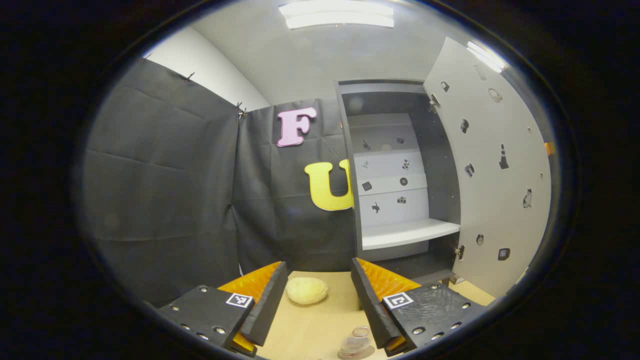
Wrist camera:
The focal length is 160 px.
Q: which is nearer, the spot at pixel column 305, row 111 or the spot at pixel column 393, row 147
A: The spot at pixel column 393, row 147
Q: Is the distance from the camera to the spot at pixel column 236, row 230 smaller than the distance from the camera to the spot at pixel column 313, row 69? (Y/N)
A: Y
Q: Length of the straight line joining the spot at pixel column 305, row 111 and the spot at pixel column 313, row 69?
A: 142.9 centimeters
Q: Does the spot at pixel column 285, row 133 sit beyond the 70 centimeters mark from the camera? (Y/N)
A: Y
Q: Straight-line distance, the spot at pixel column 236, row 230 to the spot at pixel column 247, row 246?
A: 14.7 centimeters
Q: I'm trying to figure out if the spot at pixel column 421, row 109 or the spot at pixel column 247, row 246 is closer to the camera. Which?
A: The spot at pixel column 421, row 109
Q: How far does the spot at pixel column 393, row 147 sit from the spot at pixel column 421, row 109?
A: 27.9 centimeters
